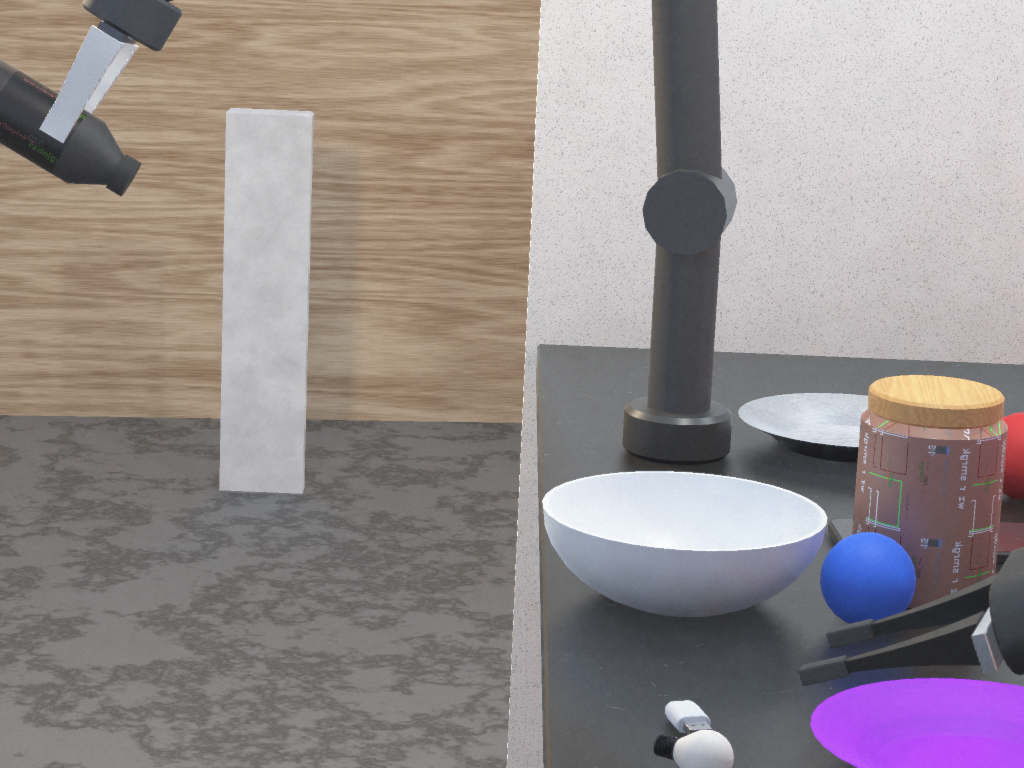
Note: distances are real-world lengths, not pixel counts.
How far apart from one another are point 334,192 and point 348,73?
210 mm

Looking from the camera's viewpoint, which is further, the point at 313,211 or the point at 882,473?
the point at 313,211

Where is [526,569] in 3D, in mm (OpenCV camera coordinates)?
(13, 165, 2364)

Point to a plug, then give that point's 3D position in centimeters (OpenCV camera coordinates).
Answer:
(687, 717), at (9.2, 17.6, 139.7)

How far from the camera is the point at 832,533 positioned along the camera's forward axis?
1763 millimetres

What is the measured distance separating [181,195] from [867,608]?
3189 millimetres

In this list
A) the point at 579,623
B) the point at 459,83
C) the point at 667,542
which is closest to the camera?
the point at 579,623

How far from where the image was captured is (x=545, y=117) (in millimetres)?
2271

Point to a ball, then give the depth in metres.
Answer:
[867, 578], 1.557 metres

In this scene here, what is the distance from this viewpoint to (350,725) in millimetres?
3260

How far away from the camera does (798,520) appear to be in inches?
65.03

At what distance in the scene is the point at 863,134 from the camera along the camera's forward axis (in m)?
2.273

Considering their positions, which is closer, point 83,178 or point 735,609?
point 735,609

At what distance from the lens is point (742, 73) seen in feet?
7.419

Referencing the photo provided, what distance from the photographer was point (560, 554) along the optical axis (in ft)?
5.228

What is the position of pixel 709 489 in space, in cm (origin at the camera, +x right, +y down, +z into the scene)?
(12.6, 6.7, 169.5)

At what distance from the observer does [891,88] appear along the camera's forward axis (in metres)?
2.264

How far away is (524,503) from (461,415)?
2.417m

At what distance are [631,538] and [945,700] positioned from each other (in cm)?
31.2
